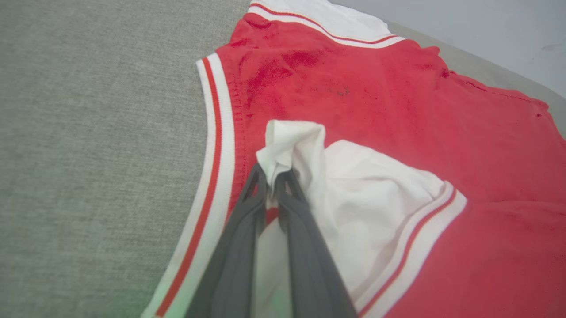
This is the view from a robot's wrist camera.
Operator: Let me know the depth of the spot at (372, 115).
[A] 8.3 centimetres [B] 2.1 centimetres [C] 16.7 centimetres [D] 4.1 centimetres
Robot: [C]
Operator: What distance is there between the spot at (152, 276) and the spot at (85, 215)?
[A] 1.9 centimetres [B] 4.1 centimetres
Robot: [B]
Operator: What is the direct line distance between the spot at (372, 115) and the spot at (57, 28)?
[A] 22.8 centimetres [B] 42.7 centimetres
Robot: [A]
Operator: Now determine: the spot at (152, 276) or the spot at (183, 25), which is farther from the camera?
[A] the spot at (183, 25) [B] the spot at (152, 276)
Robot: [A]
